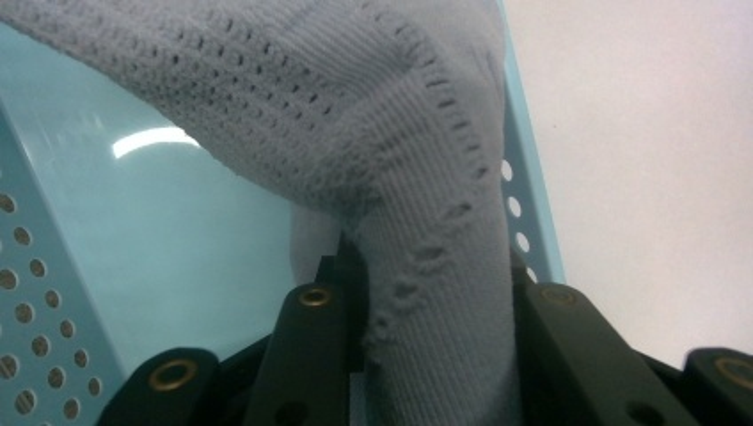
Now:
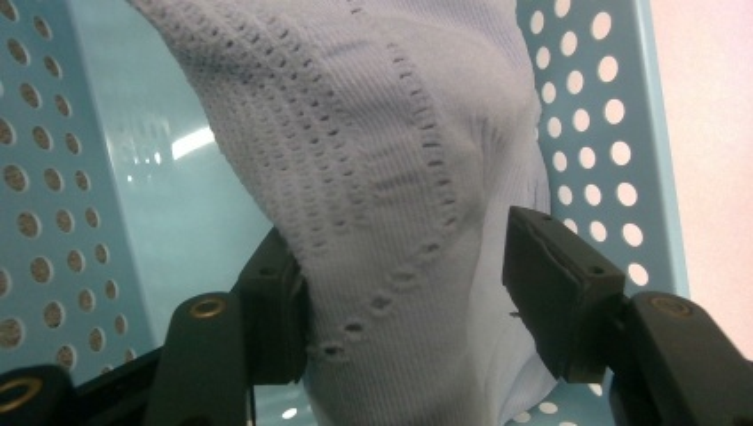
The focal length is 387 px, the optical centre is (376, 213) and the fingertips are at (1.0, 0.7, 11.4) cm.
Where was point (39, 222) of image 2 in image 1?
out of view
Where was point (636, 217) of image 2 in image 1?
[522, 226]
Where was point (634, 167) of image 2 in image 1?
[515, 182]
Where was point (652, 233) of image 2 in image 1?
[534, 240]
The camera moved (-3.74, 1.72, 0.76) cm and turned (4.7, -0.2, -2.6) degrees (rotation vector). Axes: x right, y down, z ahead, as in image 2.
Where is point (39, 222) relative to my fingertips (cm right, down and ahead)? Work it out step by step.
Match in image 1: out of view, so can't triangulate
Depth by eye: about 12.4 cm
Right of the camera = (x - centre x) * depth / focal length = (39 - 376) * 12.4 / 387 = -10.8 cm
Down from the camera = (y - centre y) * depth / focal length = (222 - 213) * 12.4 / 387 = 0.3 cm
From the fingertips = (right, down, depth) - fingertips = (-10.8, 0.3, 12.4) - (1.0, 0.7, 11.4) = (-11.8, -0.4, 1.0) cm
Would closing now pinch that exact spot? no
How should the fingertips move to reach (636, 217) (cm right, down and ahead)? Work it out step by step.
Match in image 1: (522, 226)
Lens distortion: small
Without the rotation = (522, 226) rotated by (-4.7, 0.2, 2.6) degrees = (523, 265)
Parallax in x = 523 - 636 = -113 px
Pixels from centre = 523 - 376 = 147 px
Depth = (focal length * move right - pixels from centre * move ahead) / parallax = (387 * (-3.74) - 147 * 0.76) / (-113) = (-1447.38 - 111.72) / (-113) = -1559.1 / (-113) = 13.8 cm
Right of the camera = (x - centre x) * depth / focal length = (636 - 376) * 13.8 / 387 = 9.3 cm
Down from the camera = (y - centre y) * depth / focal length = (217 - 213) * 13.8 / 387 = 0.1 cm
From the fingertips = (right, down, depth) - fingertips = (9.3, 0.1, 13.8) - (1.0, 0.7, 11.4) = (8.3, -0.6, 2.4) cm
Would closing now pinch that exact spot? no
